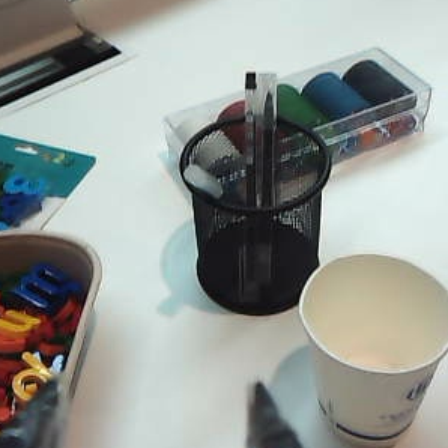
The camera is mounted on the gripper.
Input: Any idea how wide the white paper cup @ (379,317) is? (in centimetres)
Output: 6.6 cm.
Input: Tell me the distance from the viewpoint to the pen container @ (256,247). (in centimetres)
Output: 40.2 cm.
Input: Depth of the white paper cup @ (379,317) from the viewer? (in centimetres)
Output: 38.0 cm.
